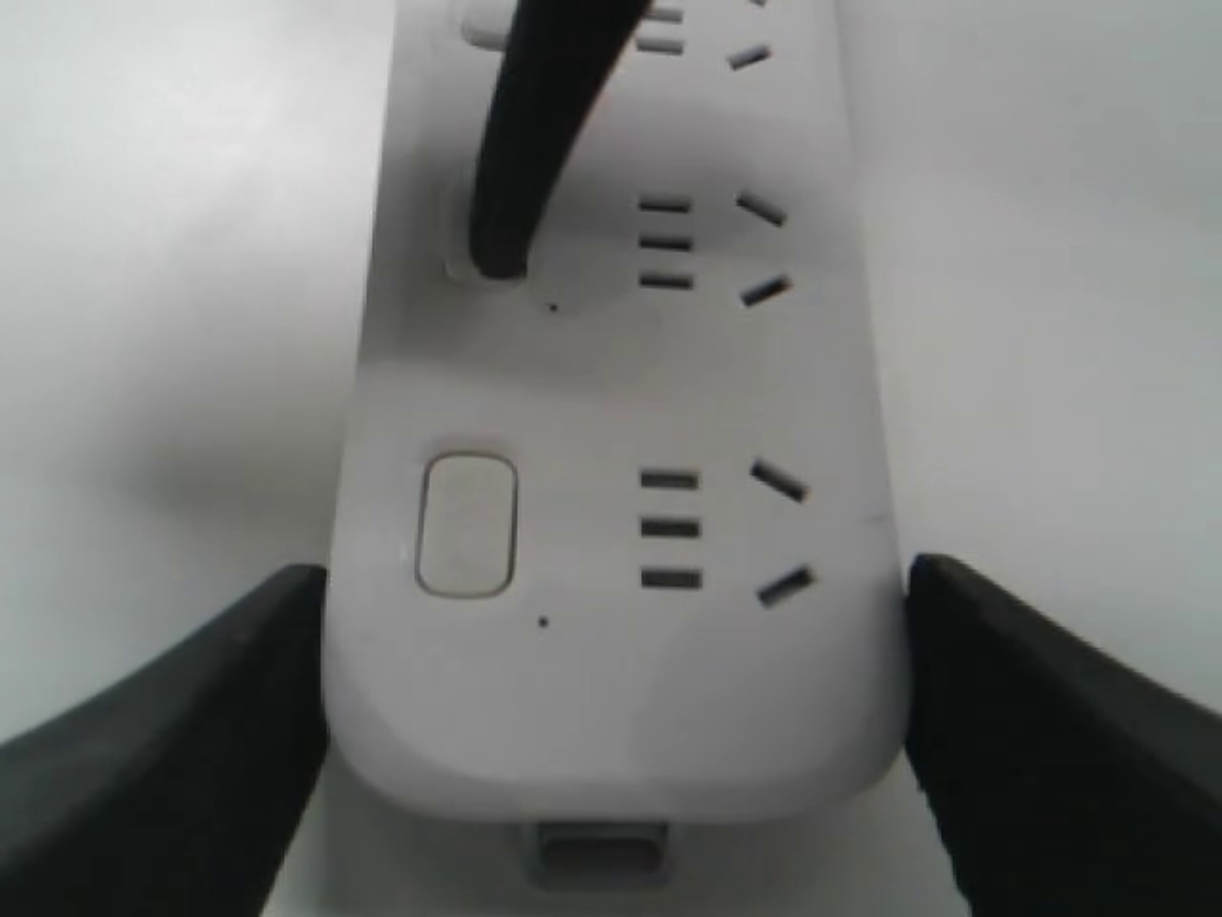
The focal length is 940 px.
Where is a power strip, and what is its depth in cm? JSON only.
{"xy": [613, 606], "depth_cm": 10.8}
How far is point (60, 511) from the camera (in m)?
0.134
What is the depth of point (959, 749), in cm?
10.5
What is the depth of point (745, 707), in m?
0.106
